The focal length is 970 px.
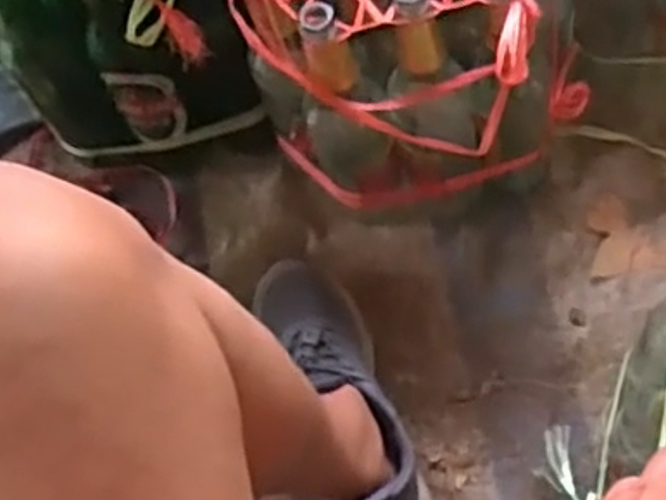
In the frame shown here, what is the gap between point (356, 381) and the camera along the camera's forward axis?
2.527ft

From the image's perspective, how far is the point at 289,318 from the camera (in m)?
0.85

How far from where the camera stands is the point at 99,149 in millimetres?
986

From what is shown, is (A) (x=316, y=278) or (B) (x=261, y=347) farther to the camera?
(A) (x=316, y=278)

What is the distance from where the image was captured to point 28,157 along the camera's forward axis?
1.00 meters

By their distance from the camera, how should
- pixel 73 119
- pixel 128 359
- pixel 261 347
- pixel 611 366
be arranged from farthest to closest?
pixel 73 119, pixel 611 366, pixel 261 347, pixel 128 359

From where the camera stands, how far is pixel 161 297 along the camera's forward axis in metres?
0.40

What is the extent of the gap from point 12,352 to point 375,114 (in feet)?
1.56

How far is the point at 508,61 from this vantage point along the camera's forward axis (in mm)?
689

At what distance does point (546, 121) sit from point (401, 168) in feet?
0.43

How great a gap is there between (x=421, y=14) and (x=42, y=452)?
47.2 centimetres

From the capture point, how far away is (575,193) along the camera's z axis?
2.964ft

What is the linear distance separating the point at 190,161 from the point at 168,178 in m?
0.03

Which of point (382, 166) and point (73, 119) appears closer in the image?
point (382, 166)

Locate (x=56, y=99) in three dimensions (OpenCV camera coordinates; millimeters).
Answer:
(-234, -128, 918)

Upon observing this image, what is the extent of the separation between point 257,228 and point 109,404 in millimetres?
579

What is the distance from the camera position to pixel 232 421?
422 millimetres

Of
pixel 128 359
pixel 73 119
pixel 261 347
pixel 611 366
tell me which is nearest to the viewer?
pixel 128 359

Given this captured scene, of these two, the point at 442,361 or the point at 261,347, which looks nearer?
the point at 261,347

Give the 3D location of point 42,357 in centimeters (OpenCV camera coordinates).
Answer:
(-9.7, 3.7, 35.2)

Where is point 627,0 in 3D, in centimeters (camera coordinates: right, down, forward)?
(25.4, -21.7, 83.5)

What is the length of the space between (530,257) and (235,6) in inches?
13.27

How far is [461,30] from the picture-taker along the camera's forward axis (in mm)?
800
